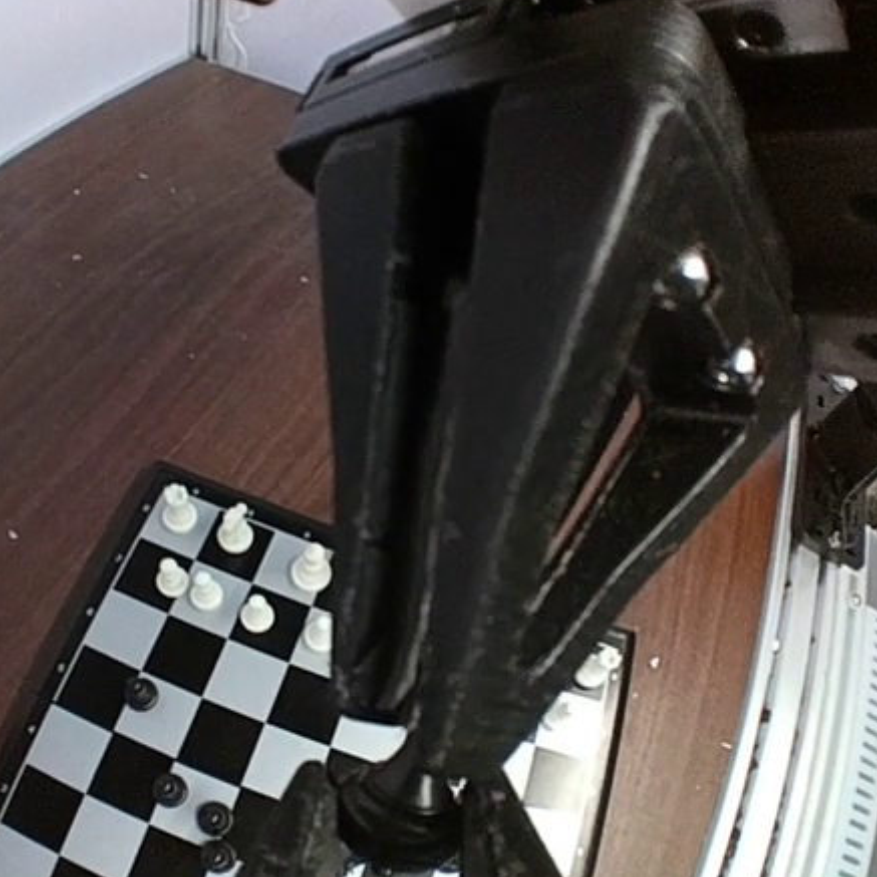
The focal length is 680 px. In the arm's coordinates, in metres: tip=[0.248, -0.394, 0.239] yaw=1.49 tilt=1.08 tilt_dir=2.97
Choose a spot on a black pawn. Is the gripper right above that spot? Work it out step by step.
Black pawn: pixel (211, 815)
Going straight down, the gripper lands at: (401, 794)
Error right in the image ~ -0.046 m
Error up in the image ~ 0.011 m (measured in the arm's xy plane; from this camera angle, the point appears below the landing spot)
Image right, in the arm's axes = (cos(yaw), sin(yaw)) = (cos(1.49), sin(1.49)) = (0.081, 0.997)
Image up, in the arm's axes = (-sin(yaw), cos(yaw)) = (-0.997, 0.081)
Move = error right * image right + error up * image up = -0.046 * (0.081, 0.997) + 0.011 * (-0.997, 0.081) = (-0.015, -0.045) m
Target = tip + move = (0.248, -0.394) + (-0.015, -0.045) = (0.233, -0.439) m
Distance to move = sqrt((-0.015)**2 + (-0.045)**2) = 0.047 m
Lined up (within 0.02 m)? 0.047 >= 0.02, so no
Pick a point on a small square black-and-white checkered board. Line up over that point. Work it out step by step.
Small square black-and-white checkered board: pixel (83, 835)
Going straight down, the gripper lands at: (401, 794)
Error right in the image ~ -0.103 m
Error up in the image ~ -0.006 m
Image right, in the arm's axes = (cos(yaw), sin(yaw)) = (cos(1.49), sin(1.49)) = (0.081, 0.997)
Image up, in the arm's axes = (-sin(yaw), cos(yaw)) = (-0.997, 0.081)
Move = error right * image right + error up * image up = -0.103 * (0.081, 0.997) + (-0.006) * (-0.997, 0.081) = (-0.002, -0.103) m
Target = tip + move = (0.248, -0.394) + (-0.002, -0.103) = (0.246, -0.497) m
Distance to move = sqrt((-0.002)**2 + (-0.103)**2) = 0.103 m
Lined up already (within 0.02 m)? 0.103 >= 0.02, so no
